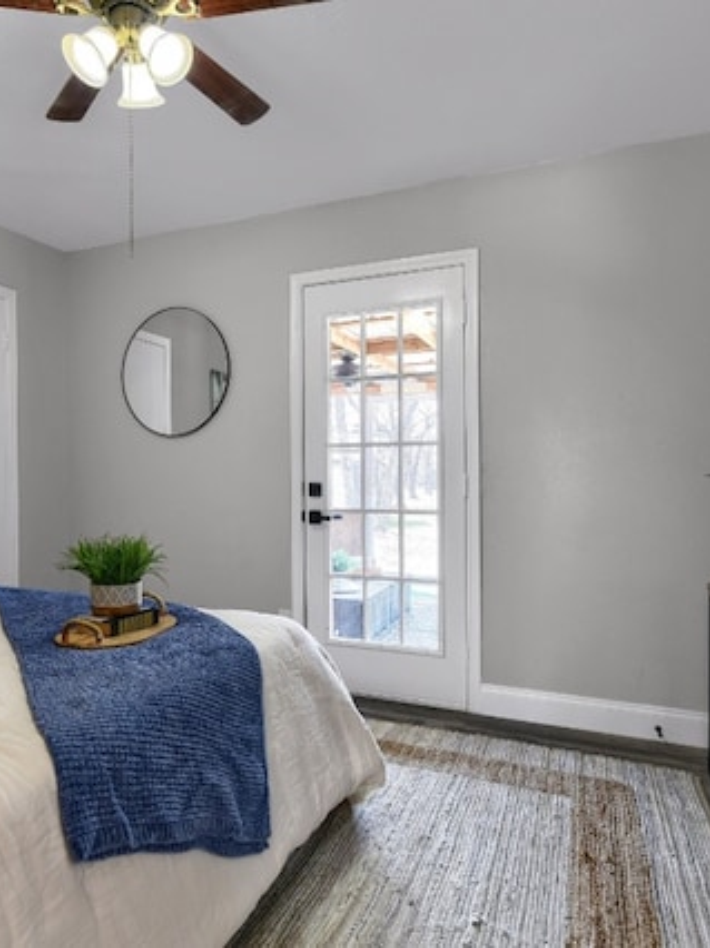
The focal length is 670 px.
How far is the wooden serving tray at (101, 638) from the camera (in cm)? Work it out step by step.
Edge pixels: (56, 635), (168, 630)
Real size ≈ 29.6 cm
Apparent size = sqrt((168 - 56)^2 + (635 - 630)^2) = 112 px
Depth = focal length * real size / apparent size = 670 * 29.6 / 112 = 177.1 cm
